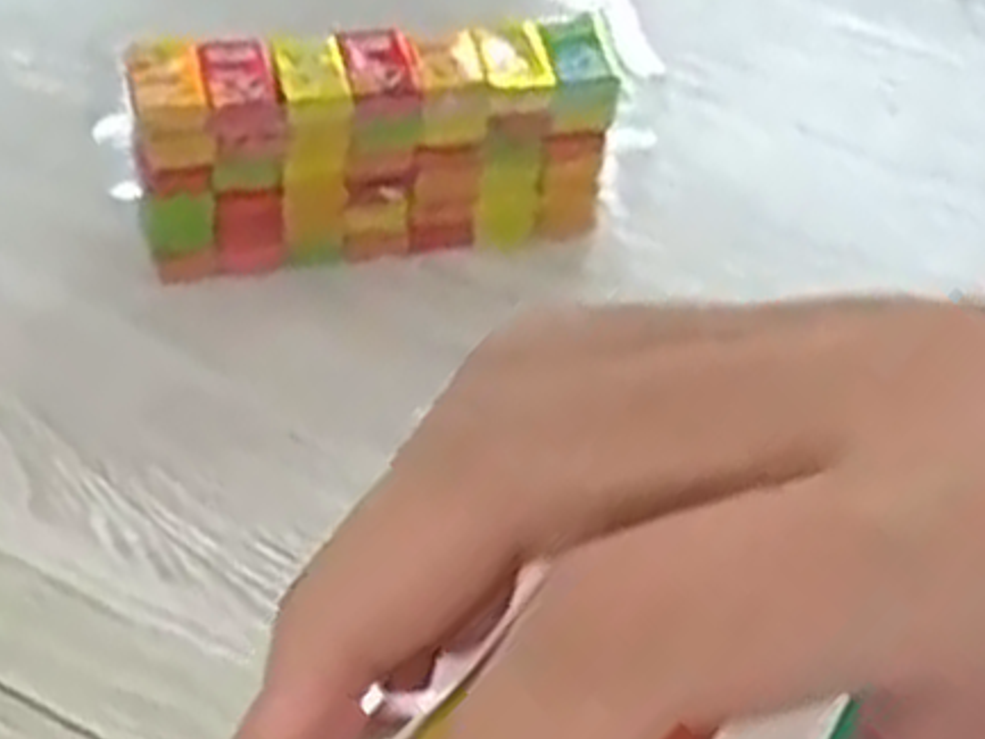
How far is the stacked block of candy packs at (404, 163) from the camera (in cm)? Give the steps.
Endpoints: (133, 153), (612, 123)
Physical span ≈ 12.5 cm
Span in pixels = √((612 − 133)² + (153 − 123)²) = 480 px
Focal length ≈ 1740 px
Distance from the camera = focal length × physical span / span in pixels = 1740 × 12.5 / 480 = 45.3 cm
